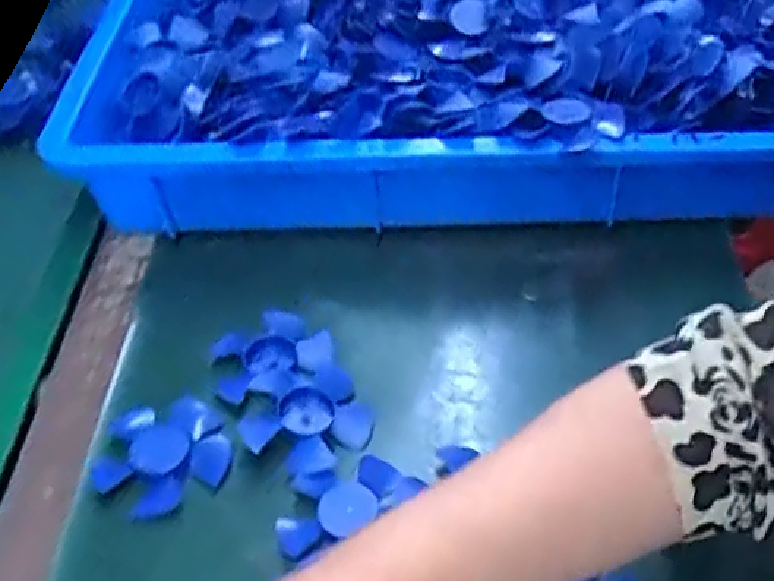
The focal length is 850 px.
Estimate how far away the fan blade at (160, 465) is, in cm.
46.6
